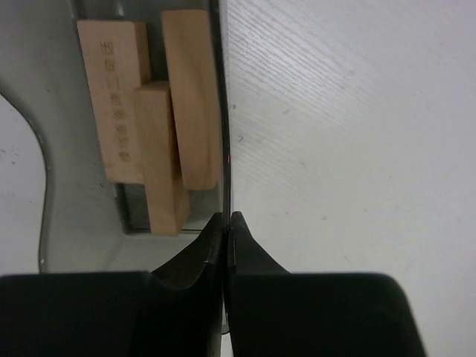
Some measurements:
Before grasping the wooden block at column 114, row 48, does the gripper need to go left? Return a boolean.
true
would 2 cm of forward travel leave the gripper short of the wooden block at column 114, row 48
Return a boolean.
true
